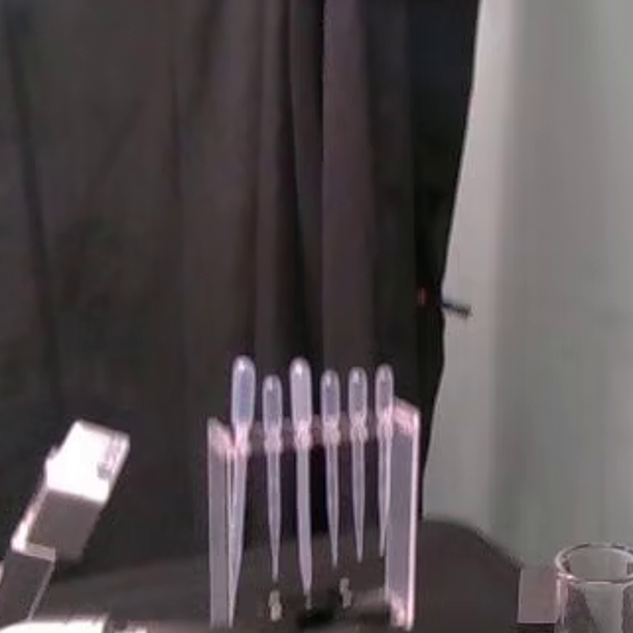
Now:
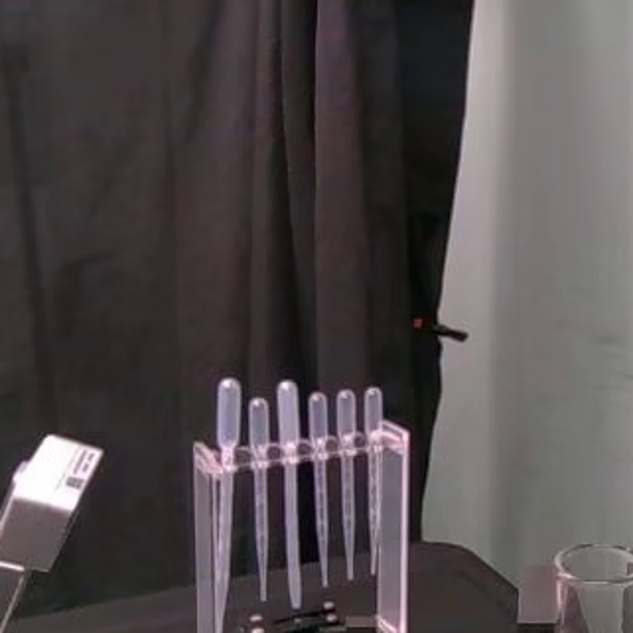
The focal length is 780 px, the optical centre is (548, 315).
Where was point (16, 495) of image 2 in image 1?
[49, 486]
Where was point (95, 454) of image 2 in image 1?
[122, 444]
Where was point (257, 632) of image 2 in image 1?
[275, 615]
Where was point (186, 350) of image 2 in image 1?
[191, 320]
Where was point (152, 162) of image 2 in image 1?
[158, 131]
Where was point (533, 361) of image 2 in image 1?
[536, 338]
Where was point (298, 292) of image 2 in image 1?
[304, 266]
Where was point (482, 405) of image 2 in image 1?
[483, 379]
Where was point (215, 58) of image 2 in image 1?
[222, 26]
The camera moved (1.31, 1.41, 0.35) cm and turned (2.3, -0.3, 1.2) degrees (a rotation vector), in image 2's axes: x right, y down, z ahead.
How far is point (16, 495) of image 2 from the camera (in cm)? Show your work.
Match in image 1: (49, 486)
Lens distortion: too large to triangulate
Estimated depth ≈ 30.5 cm
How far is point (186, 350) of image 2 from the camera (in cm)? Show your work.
Match in image 1: (191, 320)
Lens distortion: small
Without the rotation = (191, 320) rotated by (-2.3, 0.3, -1.2) degrees = (196, 359)
Shift in x = 196 - 186 = 10 px
Pixels from centre = 196 - 548 = -352 px
Depth = (focal length · move right - pixels from centre · move ahead) / shift = (780 · 1.31 - (-352) · 0.35) / 10 = (1021.8 - (-123.2)) / 10 = 1145 / 10 = 114.5 cm
